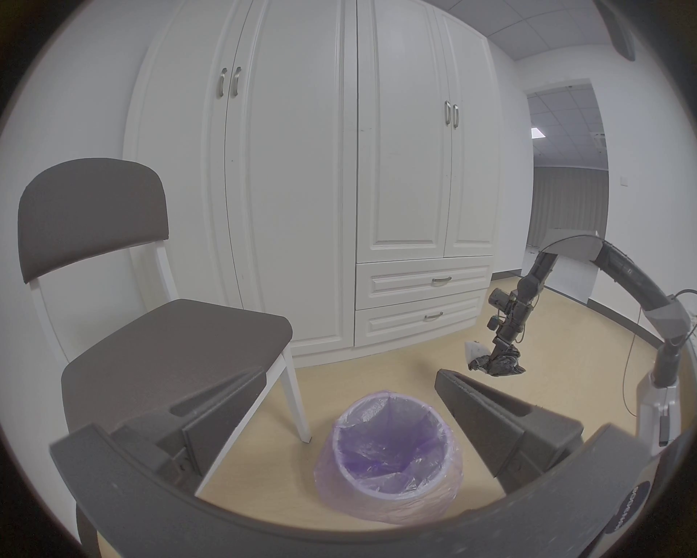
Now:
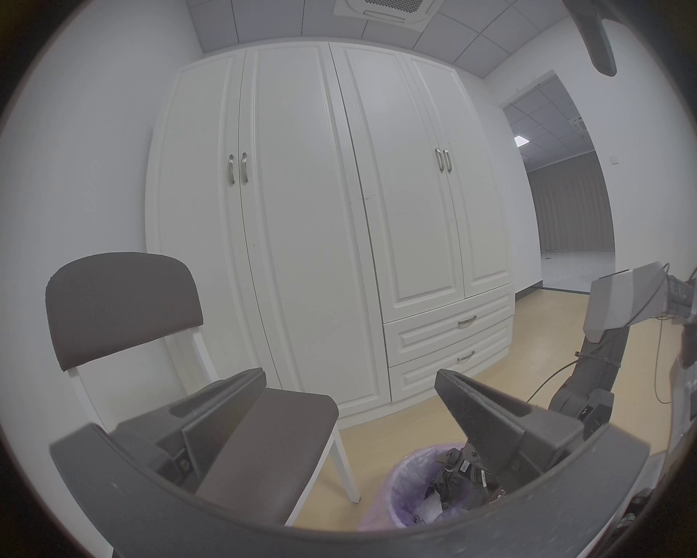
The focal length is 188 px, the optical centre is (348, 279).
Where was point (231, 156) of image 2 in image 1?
[224, 70]
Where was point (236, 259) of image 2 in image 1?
[212, 174]
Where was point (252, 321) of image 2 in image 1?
[221, 242]
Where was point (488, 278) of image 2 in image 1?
[471, 244]
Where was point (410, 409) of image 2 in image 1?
[371, 357]
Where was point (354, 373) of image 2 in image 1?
[320, 310]
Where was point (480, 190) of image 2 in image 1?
[482, 155]
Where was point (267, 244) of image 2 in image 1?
[247, 161]
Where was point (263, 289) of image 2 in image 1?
[236, 208]
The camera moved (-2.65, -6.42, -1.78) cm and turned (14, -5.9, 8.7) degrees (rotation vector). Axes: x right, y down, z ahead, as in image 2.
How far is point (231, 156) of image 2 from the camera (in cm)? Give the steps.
In image 1: (224, 70)
Lens distortion: too large to triangulate
Depth ≈ 50.0 cm
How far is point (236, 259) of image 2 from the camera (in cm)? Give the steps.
In image 1: (212, 174)
Lens distortion: too large to triangulate
Depth ≈ 53.8 cm
